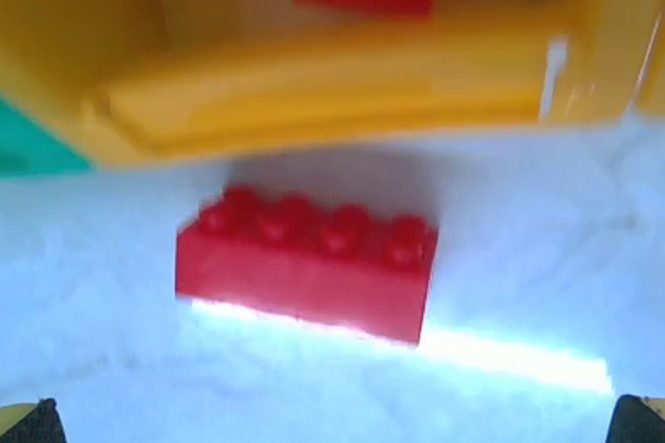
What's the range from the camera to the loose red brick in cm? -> 15.8 centimetres
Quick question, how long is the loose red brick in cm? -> 6.3 centimetres
